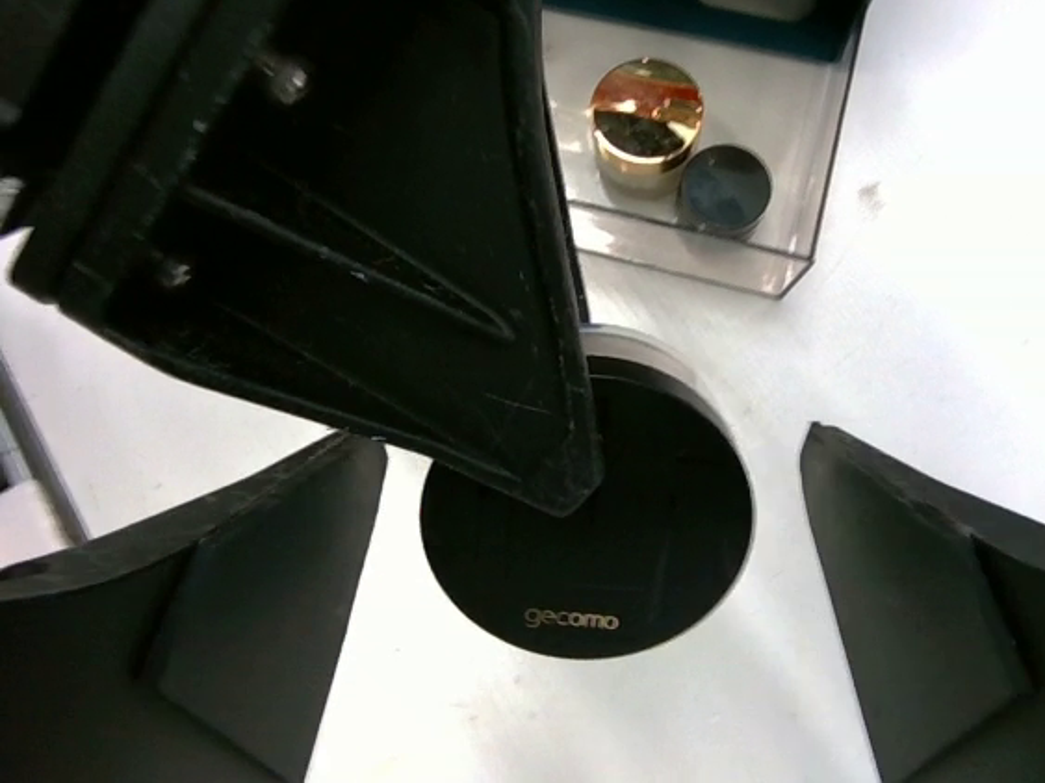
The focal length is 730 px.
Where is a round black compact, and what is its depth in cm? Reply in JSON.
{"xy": [613, 533], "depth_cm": 14.1}
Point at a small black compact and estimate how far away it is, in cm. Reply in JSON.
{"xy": [724, 186], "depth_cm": 35.8}
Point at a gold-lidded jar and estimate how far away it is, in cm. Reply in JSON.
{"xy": [641, 119], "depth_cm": 35.3}
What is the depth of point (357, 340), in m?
0.109
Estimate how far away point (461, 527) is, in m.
0.138
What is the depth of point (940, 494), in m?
0.101
